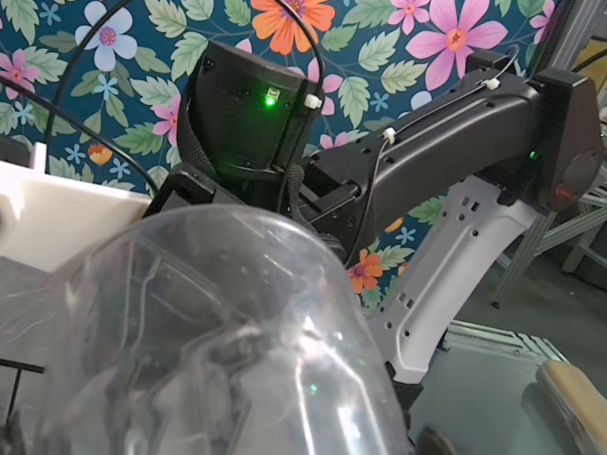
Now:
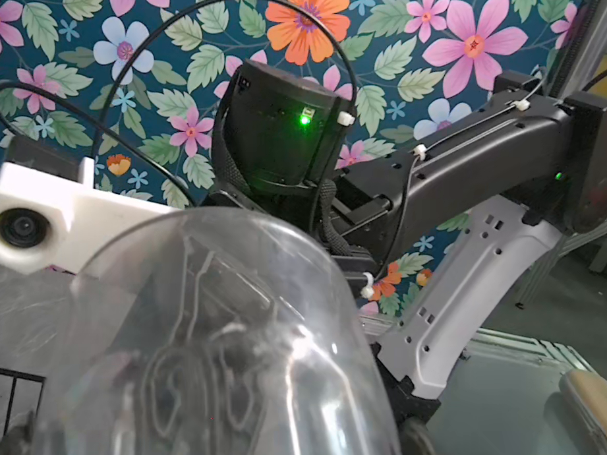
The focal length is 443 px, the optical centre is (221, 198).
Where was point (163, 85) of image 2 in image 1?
[146, 72]
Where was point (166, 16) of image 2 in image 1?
[150, 2]
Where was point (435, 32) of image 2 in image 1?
[418, 24]
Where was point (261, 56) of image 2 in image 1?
[246, 44]
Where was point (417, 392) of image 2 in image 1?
[399, 377]
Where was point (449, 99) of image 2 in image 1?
[431, 92]
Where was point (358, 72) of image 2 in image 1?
[342, 62]
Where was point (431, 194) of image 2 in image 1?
moved
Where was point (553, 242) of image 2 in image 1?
[529, 222]
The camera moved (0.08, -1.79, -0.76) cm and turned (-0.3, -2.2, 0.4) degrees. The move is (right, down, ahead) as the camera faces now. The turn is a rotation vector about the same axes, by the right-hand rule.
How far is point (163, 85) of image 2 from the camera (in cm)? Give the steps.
Same point in image 1: (146, 72)
Lens distortion: small, but non-square pixels can throw off triangulation
Depth ≈ 67.2 cm
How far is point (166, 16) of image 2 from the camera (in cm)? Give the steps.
Same point in image 1: (150, 2)
Lens distortion: small, but non-square pixels can throw off triangulation
Depth ≈ 63.2 cm
